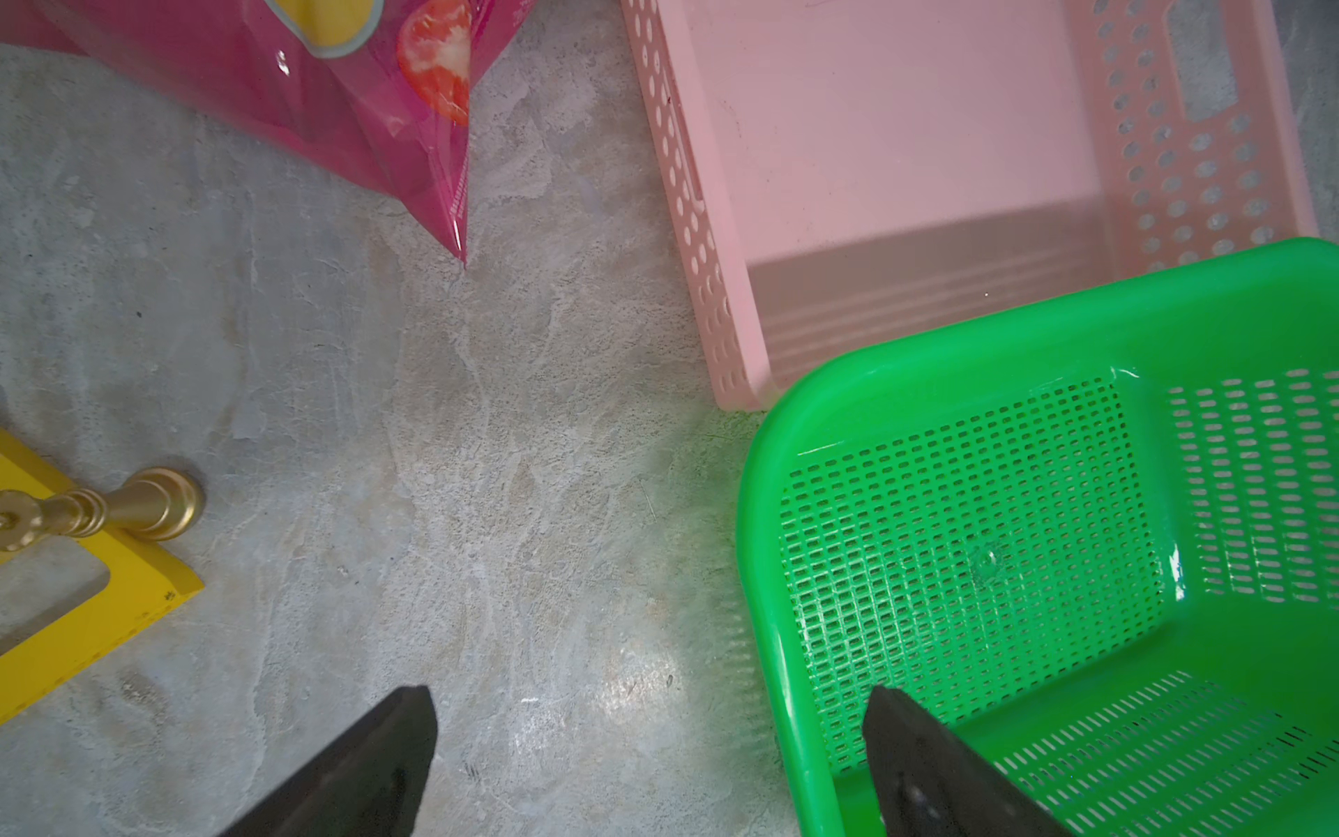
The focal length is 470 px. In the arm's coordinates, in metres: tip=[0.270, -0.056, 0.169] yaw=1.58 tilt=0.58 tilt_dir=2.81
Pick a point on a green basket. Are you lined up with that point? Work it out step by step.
Green basket: pixel (1039, 503)
Going straight down, the gripper lands at: (592, 557)
Error right in the image ~ 0.283 m
Error up in the image ~ 0.021 m
Image right, in the arm's axes = (cos(yaw), sin(yaw)) = (cos(1.58), sin(1.58)) = (-0.009, 1.000)
Image up, in the arm's axes = (-sin(yaw), cos(yaw)) = (-1.000, -0.009)
Move = error right * image right + error up * image up = 0.283 * (-0.009, 1.000) + 0.021 * (-1.000, -0.009) = (-0.024, 0.283) m
Goal = tip + move = (0.270, -0.056) + (-0.024, 0.283) = (0.246, 0.227) m
Length of the move = sqrt((-0.024)**2 + 0.283**2) = 0.284 m
Lined up (within 0.02 m)? 0.284 >= 0.02, so no
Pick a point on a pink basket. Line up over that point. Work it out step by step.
Pink basket: pixel (923, 164)
Going straight down, the gripper lands at: (592, 557)
Error right in the image ~ 0.207 m
Error up in the image ~ 0.223 m
Image right, in the arm's axes = (cos(yaw), sin(yaw)) = (cos(1.58), sin(1.58)) = (-0.009, 1.000)
Image up, in the arm's axes = (-sin(yaw), cos(yaw)) = (-1.000, -0.009)
Move = error right * image right + error up * image up = 0.207 * (-0.009, 1.000) + 0.223 * (-1.000, -0.009) = (-0.225, 0.205) m
Goal = tip + move = (0.270, -0.056) + (-0.225, 0.205) = (0.045, 0.149) m
Length of the move = sqrt((-0.225)**2 + 0.205**2) = 0.304 m
Lined up before moving (within 0.02 m)? 0.304 >= 0.02, so no
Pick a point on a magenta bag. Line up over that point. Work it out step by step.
Magenta bag: pixel (346, 79)
Going straight down, the gripper lands at: (592, 557)
Error right in the image ~ -0.088 m
Error up in the image ~ 0.163 m
Image right, in the arm's axes = (cos(yaw), sin(yaw)) = (cos(1.58), sin(1.58)) = (-0.009, 1.000)
Image up, in the arm's axes = (-sin(yaw), cos(yaw)) = (-1.000, -0.009)
Move = error right * image right + error up * image up = -0.088 * (-0.009, 1.000) + 0.163 * (-1.000, -0.009) = (-0.162, -0.089) m
Goal = tip + move = (0.270, -0.056) + (-0.162, -0.089) = (0.108, -0.145) m
Length of the move = sqrt((-0.162)**2 + (-0.089)**2) = 0.185 m
Lined up before moving (within 0.02 m)? 0.185 >= 0.02, so no
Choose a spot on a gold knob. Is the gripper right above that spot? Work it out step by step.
Gold knob: pixel (155, 507)
Going straight down, the gripper lands at: (592, 557)
Error right in the image ~ -0.183 m
Error up in the image ~ 0.031 m
Image right, in the arm's axes = (cos(yaw), sin(yaw)) = (cos(1.58), sin(1.58)) = (-0.009, 1.000)
Image up, in the arm's axes = (-sin(yaw), cos(yaw)) = (-1.000, -0.009)
Move = error right * image right + error up * image up = -0.183 * (-0.009, 1.000) + 0.031 * (-1.000, -0.009) = (-0.029, -0.183) m
Goal = tip + move = (0.270, -0.056) + (-0.029, -0.183) = (0.241, -0.239) m
Length of the move = sqrt((-0.029)**2 + (-0.183)**2) = 0.185 m
Lined up (within 0.02 m)? 0.185 >= 0.02, so no
